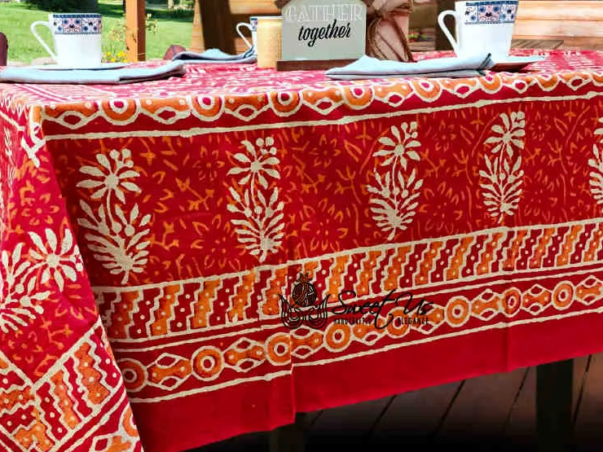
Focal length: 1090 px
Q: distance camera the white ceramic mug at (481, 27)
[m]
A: 1.70
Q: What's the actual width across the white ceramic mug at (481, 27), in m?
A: 0.11
